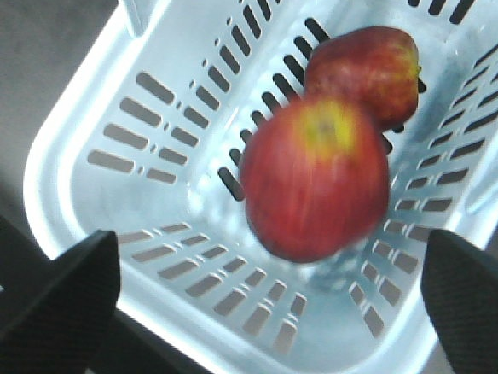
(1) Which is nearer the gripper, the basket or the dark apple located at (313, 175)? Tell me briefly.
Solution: the dark apple
